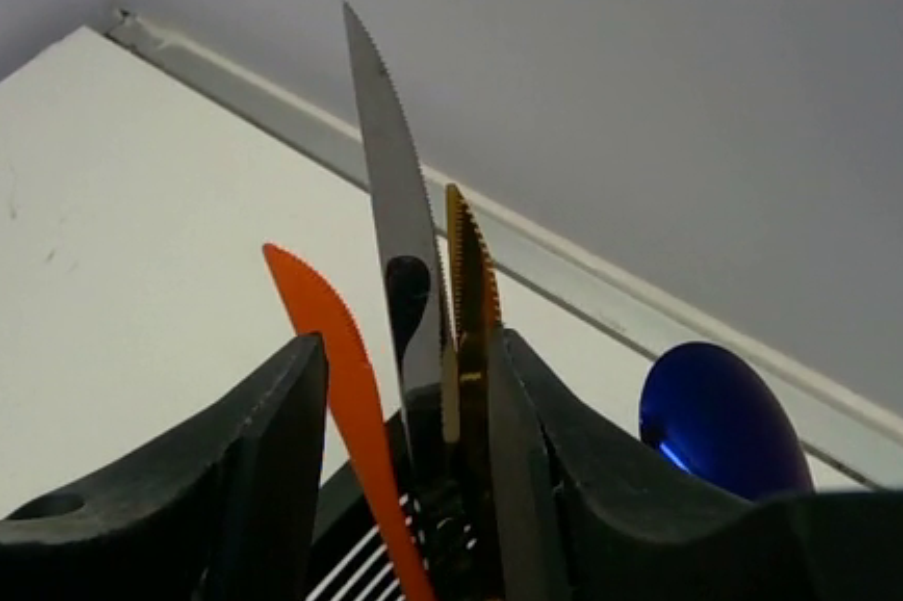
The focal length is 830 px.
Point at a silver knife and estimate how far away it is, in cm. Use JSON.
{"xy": [390, 175], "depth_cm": 18.9}
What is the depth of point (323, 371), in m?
0.139
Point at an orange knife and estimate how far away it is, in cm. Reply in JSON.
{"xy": [358, 425], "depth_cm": 19.2}
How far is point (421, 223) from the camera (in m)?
0.193
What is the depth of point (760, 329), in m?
0.346
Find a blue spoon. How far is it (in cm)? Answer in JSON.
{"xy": [718, 421], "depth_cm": 15.8}
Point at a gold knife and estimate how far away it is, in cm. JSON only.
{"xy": [467, 269], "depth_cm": 19.5}
